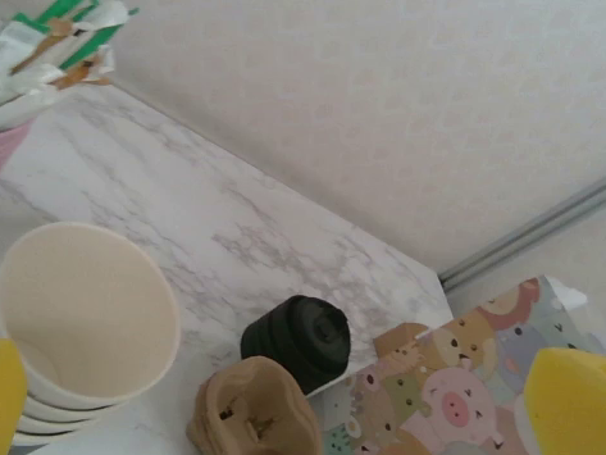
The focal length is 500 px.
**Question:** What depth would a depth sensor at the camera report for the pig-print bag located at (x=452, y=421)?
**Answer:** Roughly 16.2 in.

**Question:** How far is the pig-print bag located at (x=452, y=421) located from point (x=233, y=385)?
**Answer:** Just about 7.0 in.

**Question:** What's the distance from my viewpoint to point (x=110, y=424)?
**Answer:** Somewhere near 14.2 in.

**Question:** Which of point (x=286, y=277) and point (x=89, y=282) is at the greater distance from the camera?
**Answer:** Point (x=286, y=277) is deeper.

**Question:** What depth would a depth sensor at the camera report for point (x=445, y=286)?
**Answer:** 41.1 in or so.

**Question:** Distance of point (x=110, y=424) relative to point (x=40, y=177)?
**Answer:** Roughly 8.8 in.

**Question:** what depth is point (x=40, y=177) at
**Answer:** Looks like 17.0 in.

